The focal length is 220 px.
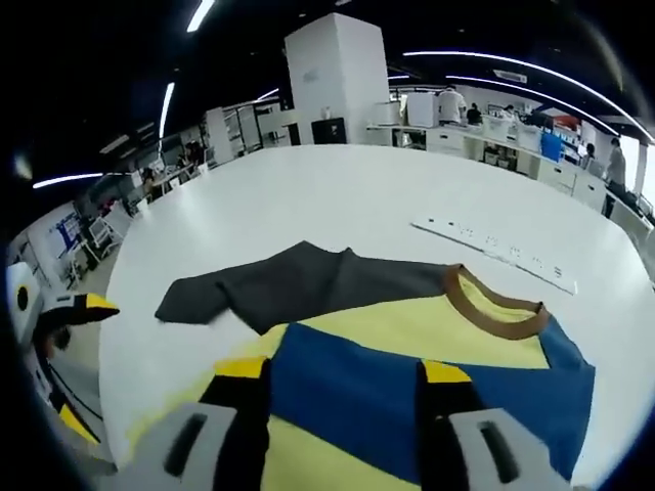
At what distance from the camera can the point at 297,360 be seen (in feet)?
0.539

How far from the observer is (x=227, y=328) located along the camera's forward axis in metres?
0.206

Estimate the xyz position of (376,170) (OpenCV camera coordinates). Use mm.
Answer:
(105, -264, 576)

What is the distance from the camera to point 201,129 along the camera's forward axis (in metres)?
4.016

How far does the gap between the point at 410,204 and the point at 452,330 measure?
0.906ft

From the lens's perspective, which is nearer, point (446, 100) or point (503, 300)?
point (503, 300)

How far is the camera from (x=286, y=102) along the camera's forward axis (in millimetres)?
2546

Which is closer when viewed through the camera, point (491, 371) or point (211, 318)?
point (491, 371)

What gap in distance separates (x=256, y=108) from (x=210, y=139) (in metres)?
1.544

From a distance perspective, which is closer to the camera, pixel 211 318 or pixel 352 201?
pixel 211 318

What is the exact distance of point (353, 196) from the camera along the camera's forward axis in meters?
0.435

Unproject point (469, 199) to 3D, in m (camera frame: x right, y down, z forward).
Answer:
(0.272, -0.130, 0.382)

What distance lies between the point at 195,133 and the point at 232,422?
6.386m

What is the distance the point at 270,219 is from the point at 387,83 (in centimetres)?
327.1

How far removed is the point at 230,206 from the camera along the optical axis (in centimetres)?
51.1

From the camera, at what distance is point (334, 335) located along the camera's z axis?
0.185 metres

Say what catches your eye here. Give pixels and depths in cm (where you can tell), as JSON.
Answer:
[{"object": "white strip", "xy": [496, 247], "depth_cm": 25.6}, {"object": "blue band", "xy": [348, 394]}, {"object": "brown collar", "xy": [496, 305], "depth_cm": 17.9}, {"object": "white pillar", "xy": [333, 72]}, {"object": "table", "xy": [307, 195], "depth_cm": 47.1}]

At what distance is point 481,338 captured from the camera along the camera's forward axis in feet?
0.514
